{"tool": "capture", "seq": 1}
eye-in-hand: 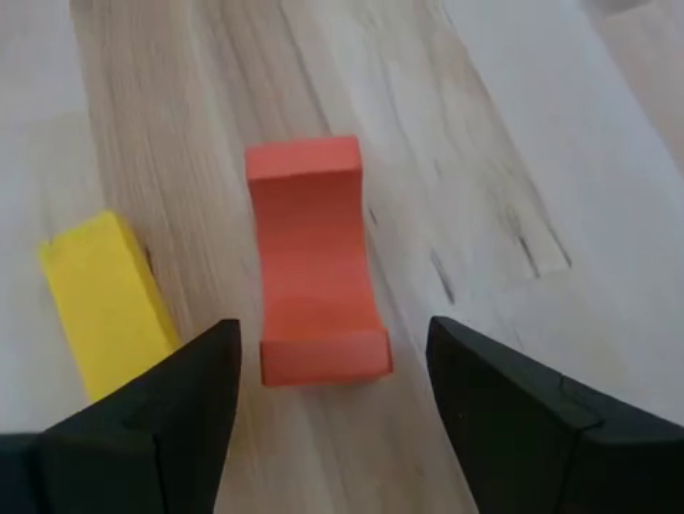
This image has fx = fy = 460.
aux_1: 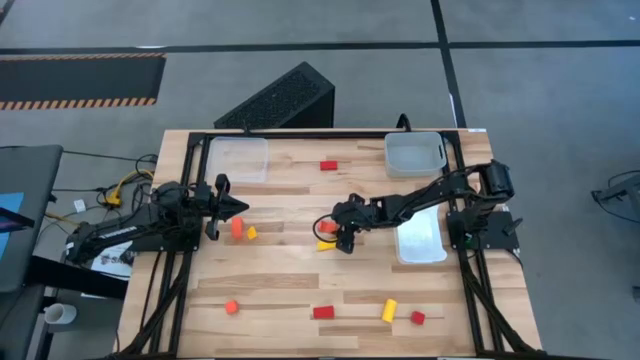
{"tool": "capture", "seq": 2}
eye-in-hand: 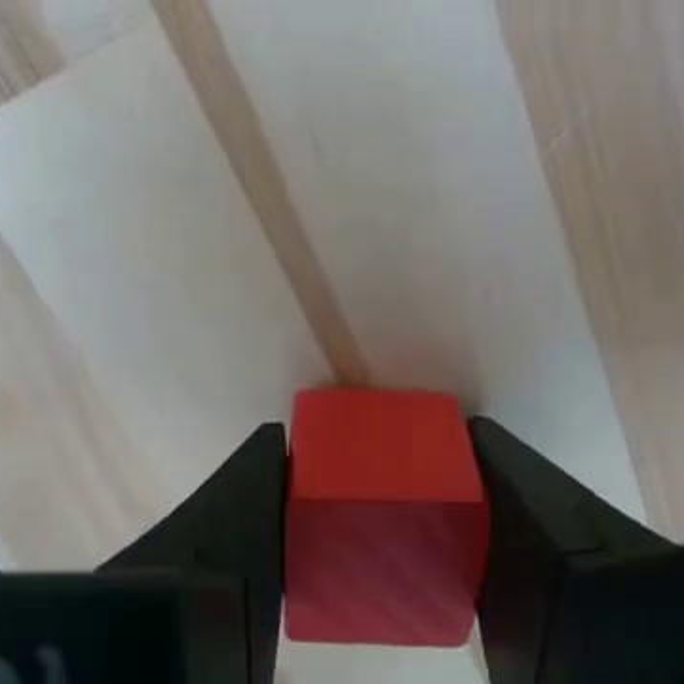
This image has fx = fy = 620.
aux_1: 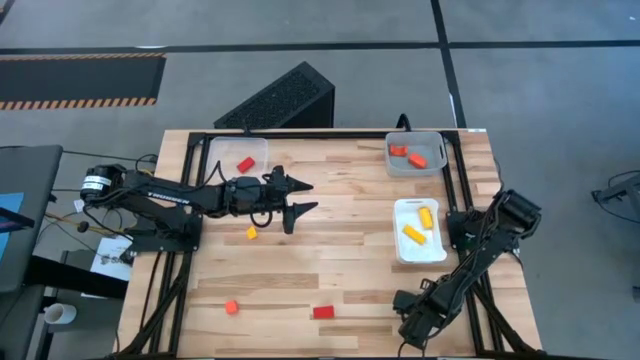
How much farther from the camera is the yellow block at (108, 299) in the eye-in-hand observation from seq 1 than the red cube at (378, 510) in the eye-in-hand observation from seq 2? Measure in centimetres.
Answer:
4.3
